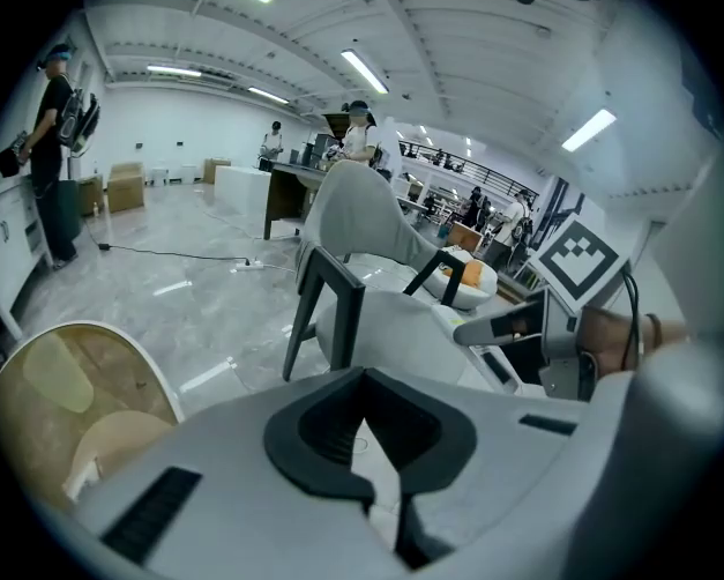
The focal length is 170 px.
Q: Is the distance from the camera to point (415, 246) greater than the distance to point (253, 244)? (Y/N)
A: N
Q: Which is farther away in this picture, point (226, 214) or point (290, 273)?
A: Point (226, 214)
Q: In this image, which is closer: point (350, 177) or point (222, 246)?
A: Point (350, 177)
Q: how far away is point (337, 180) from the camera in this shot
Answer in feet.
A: Approximately 1.3 ft
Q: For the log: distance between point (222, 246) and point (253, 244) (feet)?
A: Approximately 0.9 ft
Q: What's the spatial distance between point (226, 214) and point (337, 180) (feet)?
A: Approximately 8.1 ft
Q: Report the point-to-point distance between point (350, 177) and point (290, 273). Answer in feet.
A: Approximately 3.4 ft
